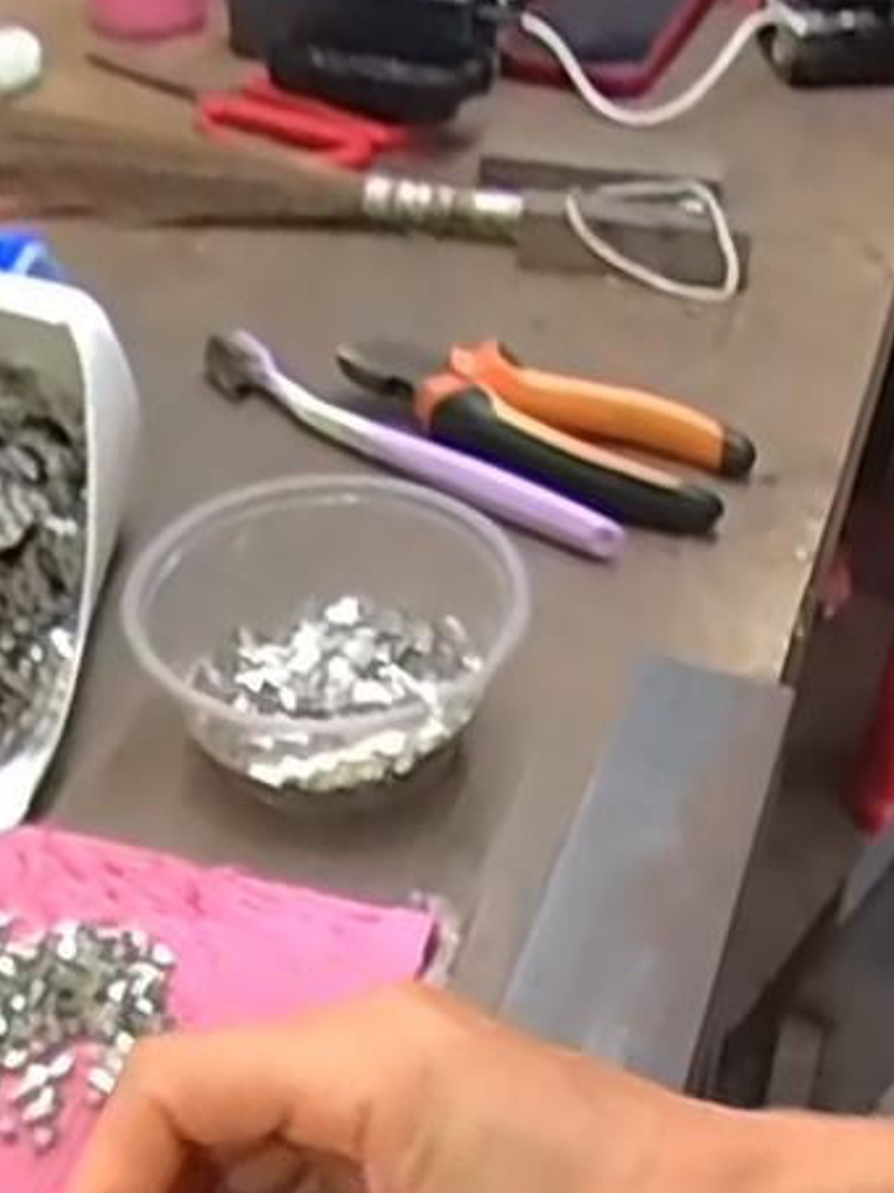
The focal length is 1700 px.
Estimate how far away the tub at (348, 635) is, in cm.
48.4
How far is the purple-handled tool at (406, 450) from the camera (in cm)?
59.2
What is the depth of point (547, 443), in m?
0.58
